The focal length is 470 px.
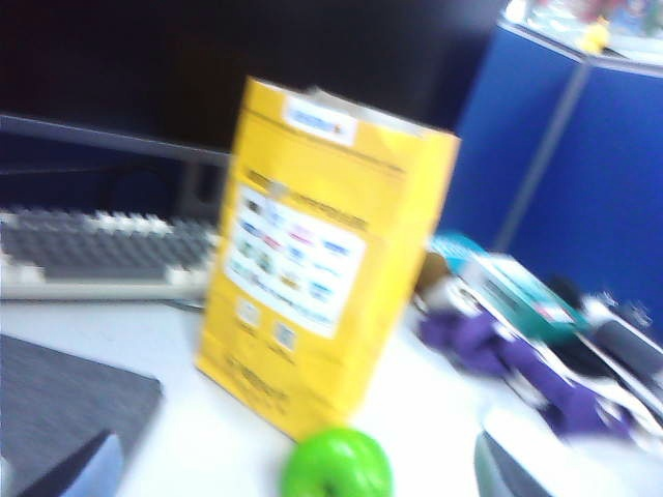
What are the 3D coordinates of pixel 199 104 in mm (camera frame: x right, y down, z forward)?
(-148, -153, 495)

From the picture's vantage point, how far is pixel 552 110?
35.86 inches

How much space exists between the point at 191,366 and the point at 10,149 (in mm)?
324

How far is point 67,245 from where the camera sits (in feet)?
1.707

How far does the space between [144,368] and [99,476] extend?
1.285 feet

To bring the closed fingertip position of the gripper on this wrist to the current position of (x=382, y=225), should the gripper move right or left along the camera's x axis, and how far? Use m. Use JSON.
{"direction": "right", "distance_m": 0.039}

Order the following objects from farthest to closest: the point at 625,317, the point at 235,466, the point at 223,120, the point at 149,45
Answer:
the point at 625,317
the point at 223,120
the point at 149,45
the point at 235,466

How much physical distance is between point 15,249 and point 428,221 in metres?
0.422

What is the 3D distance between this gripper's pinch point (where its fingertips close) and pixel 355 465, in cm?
24.1

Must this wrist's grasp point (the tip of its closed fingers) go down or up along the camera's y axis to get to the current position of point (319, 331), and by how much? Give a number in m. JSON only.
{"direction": "down", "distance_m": 0.027}

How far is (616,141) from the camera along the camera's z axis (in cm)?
82.5

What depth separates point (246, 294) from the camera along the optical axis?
0.398 meters

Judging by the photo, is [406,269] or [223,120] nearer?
[406,269]

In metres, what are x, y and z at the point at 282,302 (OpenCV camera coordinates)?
(-0.047, 0.043, 0.377)

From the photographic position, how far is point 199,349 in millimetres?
456

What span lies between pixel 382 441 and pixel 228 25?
436mm

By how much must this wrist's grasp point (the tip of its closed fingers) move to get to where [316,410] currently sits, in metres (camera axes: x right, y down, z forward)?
(-0.011, 0.098, 0.302)

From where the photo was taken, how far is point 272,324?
0.388 m

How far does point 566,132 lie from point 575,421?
1.982 ft

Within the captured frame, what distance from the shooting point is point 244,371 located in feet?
1.387

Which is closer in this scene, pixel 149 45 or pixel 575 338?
pixel 149 45

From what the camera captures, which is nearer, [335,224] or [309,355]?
[335,224]

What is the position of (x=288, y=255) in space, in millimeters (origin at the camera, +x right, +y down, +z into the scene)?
(-40, 4, 363)

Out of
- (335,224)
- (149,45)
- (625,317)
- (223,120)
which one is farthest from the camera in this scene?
(625,317)

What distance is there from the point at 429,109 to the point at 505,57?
0.882 ft

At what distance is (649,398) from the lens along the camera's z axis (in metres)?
0.581

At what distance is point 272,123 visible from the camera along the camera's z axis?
1.132ft
